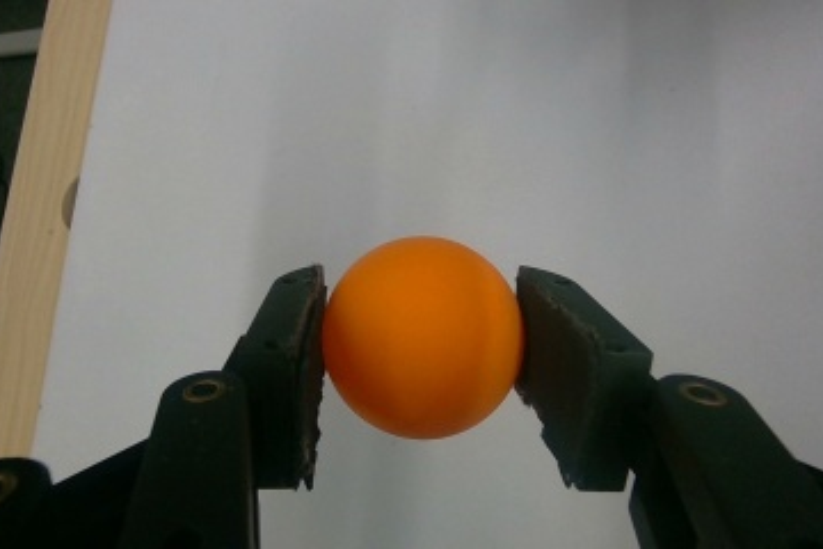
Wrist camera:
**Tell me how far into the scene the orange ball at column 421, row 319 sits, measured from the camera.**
~7.6 cm

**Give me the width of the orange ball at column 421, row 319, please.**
~3.3 cm

